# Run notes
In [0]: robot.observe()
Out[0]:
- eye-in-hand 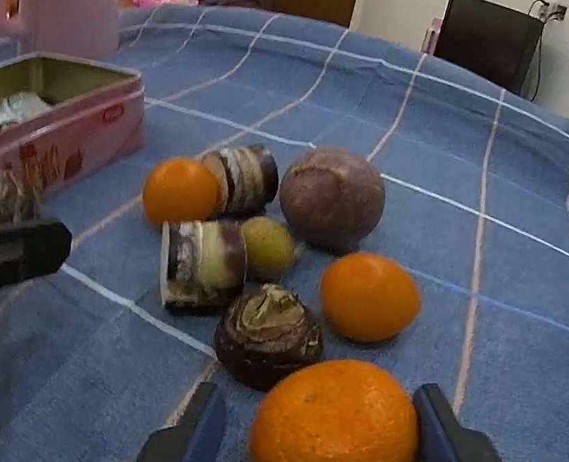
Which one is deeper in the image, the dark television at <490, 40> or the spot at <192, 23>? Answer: the dark television at <490, 40>
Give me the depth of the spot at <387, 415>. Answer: 9.3 centimetres
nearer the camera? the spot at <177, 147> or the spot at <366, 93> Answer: the spot at <177, 147>
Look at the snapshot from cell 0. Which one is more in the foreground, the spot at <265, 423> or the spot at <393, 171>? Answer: the spot at <265, 423>
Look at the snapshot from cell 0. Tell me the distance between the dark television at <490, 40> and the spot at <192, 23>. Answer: 153.1 centimetres
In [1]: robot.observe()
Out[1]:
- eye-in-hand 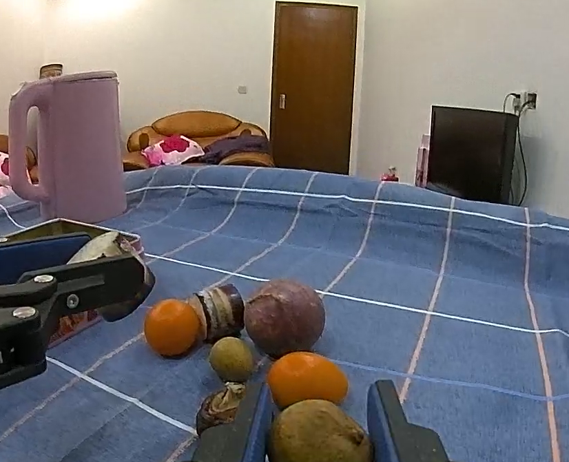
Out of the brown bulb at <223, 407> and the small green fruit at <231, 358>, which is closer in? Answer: the brown bulb
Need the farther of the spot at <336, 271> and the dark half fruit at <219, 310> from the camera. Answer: the spot at <336, 271>
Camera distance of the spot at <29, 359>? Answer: 9.9 centimetres
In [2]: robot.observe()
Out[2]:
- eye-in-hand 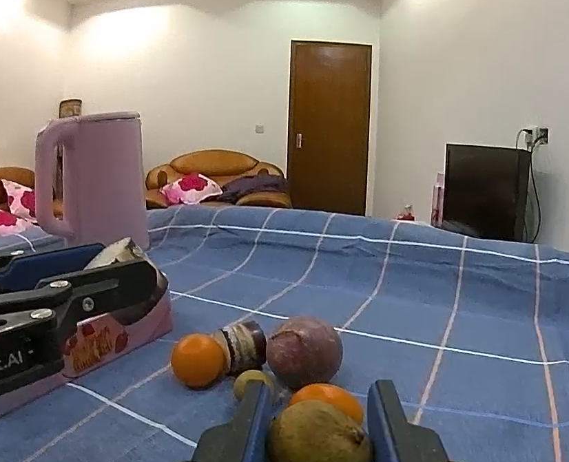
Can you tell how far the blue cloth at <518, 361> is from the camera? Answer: 29.3 centimetres
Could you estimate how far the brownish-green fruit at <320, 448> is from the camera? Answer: 9.3 centimetres
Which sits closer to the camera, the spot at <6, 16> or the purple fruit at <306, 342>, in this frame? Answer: the purple fruit at <306, 342>
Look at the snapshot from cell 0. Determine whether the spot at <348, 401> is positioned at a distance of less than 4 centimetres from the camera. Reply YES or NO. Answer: NO
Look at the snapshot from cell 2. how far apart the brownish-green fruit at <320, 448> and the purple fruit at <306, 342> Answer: 16.4 centimetres
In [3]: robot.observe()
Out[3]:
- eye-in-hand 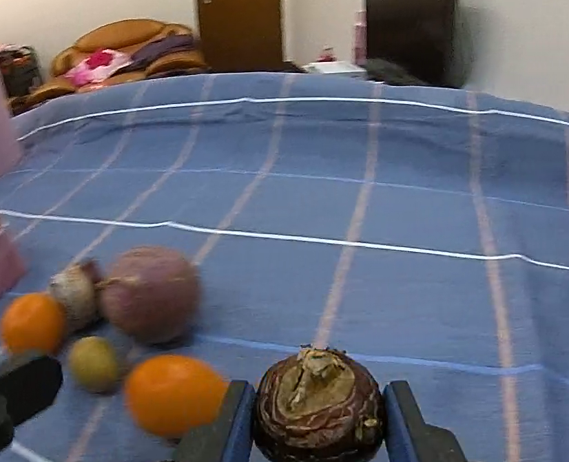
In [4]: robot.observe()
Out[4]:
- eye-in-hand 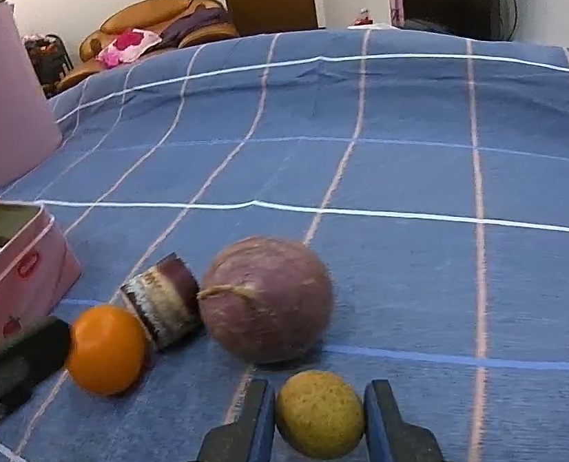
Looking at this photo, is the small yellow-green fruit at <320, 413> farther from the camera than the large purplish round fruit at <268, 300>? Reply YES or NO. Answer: NO
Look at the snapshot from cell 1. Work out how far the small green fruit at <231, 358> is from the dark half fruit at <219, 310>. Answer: 4.6 centimetres
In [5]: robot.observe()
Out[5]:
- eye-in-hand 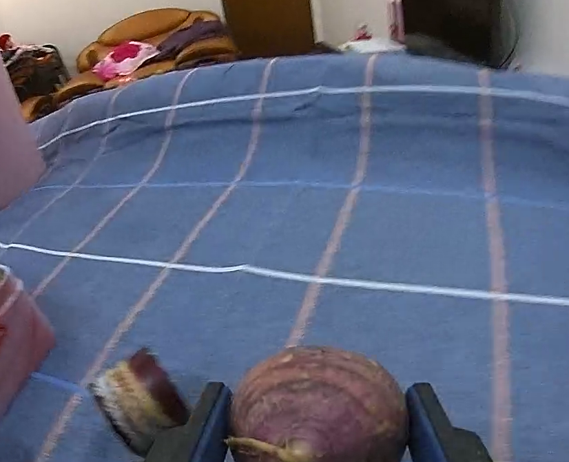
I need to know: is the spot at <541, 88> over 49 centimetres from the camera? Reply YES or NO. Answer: NO
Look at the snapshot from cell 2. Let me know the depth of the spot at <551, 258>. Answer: 40.8 centimetres
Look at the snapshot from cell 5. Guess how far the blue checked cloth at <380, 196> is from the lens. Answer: 26.7 centimetres
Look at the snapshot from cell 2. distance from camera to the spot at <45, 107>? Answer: 393.9 centimetres
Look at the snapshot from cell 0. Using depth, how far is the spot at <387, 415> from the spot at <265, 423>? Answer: 3.0 centimetres
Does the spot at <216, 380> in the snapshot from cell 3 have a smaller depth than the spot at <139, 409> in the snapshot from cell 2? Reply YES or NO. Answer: YES
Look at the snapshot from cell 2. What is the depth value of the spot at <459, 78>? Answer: 237.9 centimetres
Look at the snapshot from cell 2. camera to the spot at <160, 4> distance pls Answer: 421.9 centimetres
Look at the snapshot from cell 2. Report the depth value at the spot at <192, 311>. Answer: 39.9 centimetres
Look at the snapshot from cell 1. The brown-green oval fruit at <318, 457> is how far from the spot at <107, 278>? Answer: 10.5 centimetres
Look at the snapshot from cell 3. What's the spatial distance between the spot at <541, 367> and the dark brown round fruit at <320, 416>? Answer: 12.5 centimetres
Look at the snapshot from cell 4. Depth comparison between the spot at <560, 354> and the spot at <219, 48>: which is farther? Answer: the spot at <219, 48>
